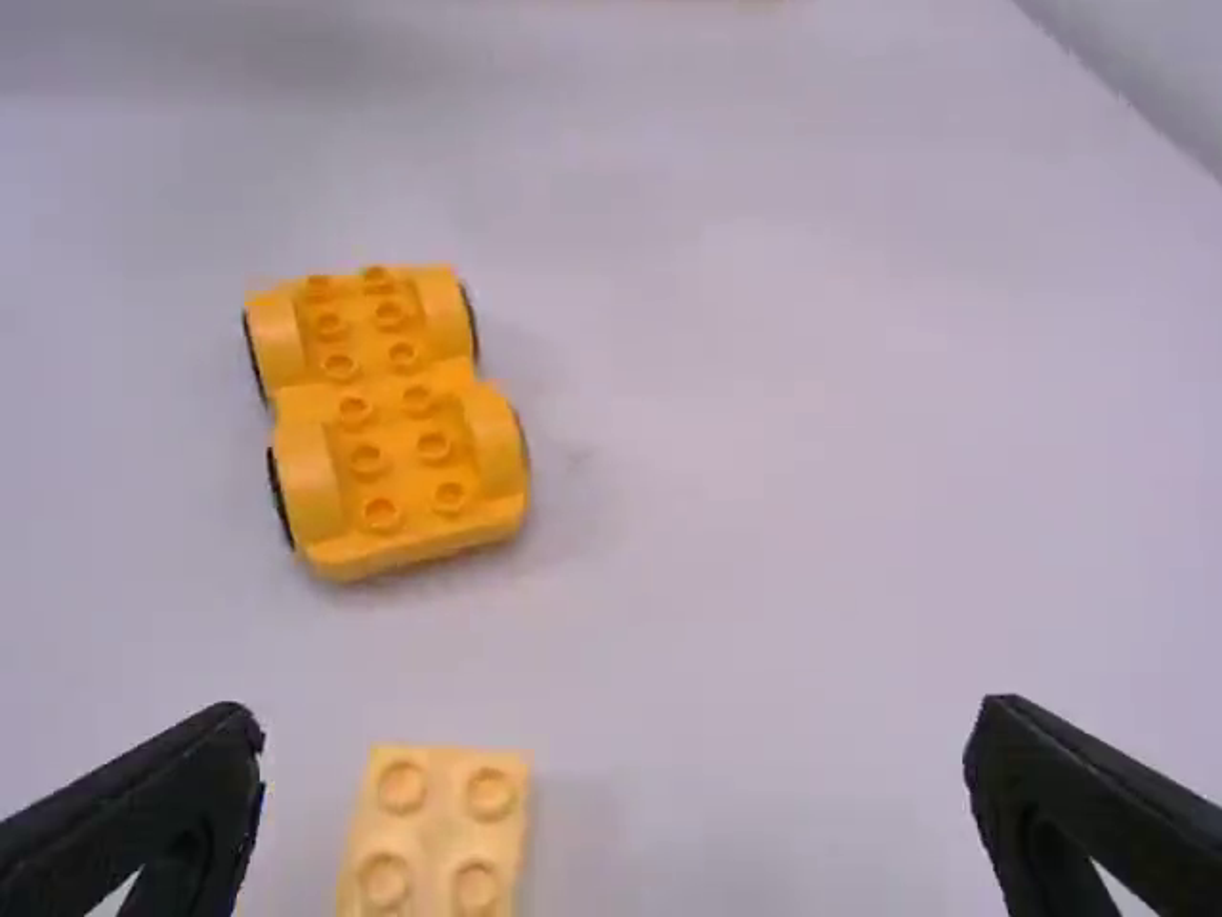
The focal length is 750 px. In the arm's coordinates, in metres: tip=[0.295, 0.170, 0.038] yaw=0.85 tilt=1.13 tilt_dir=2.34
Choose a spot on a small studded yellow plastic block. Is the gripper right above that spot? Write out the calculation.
Small studded yellow plastic block: pixel (436, 843)
Going straight down, the gripper lands at: (554, 867)
Error right in the picture ≈ -0.023 m
Error up in the picture ≈ -0.001 m
Picture right, in the arm's axes = (cos(yaw), sin(yaw)) = (cos(0.85), sin(0.85)) = (0.660, 0.751)
Picture up, in the arm's axes = (-sin(yaw), cos(yaw)) = (-0.751, 0.660)
Move = error right × picture right + error up × picture up = -0.023 × (0.660, 0.751) + (-0.001) × (-0.751, 0.660) = (-0.014, -0.018) m
Goal = tip + move = (0.295, 0.170) + (-0.014, -0.018) = (0.281, 0.152) m
Length of the move = √((-0.014)² + (-0.018)²) = 0.023 m
Lined up (within 0.02 m)? 0.023 ≥ 0.02, so no
